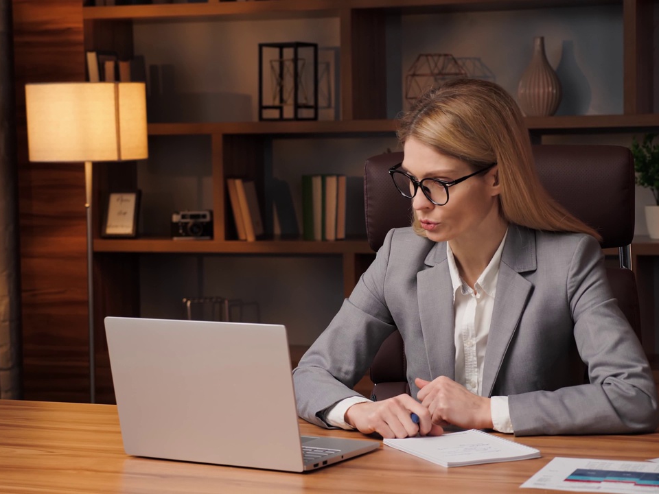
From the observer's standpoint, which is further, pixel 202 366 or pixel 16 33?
pixel 16 33

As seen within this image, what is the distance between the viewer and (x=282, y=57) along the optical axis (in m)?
3.45

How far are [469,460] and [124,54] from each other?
110 inches

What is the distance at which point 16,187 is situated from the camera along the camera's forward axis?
11.6 feet

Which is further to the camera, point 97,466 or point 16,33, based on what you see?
point 16,33

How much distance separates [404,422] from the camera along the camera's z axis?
1.40 metres

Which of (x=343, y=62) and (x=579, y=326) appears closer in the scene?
(x=579, y=326)

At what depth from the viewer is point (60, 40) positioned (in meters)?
3.46

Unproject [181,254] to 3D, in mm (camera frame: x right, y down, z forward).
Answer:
(-573, 31, 3769)

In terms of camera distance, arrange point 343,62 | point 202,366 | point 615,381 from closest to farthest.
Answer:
1. point 202,366
2. point 615,381
3. point 343,62

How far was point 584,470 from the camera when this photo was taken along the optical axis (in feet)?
4.01

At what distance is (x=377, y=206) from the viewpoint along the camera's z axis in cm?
204

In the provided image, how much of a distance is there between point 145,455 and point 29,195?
7.95 feet

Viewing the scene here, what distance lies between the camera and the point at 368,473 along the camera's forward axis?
1.24 meters

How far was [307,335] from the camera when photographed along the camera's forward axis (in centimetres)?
369

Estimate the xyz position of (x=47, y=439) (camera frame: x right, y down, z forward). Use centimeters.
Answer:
(-42, 29, 145)

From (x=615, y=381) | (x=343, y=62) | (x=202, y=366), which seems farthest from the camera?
(x=343, y=62)

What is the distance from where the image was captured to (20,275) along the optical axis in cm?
360

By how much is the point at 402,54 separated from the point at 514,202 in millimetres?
1883

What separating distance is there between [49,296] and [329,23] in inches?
56.2

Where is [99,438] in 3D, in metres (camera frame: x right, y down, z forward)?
(-0.34, 0.28, 1.44)

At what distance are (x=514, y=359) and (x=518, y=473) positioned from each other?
19.5 inches

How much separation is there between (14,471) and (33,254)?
239 centimetres
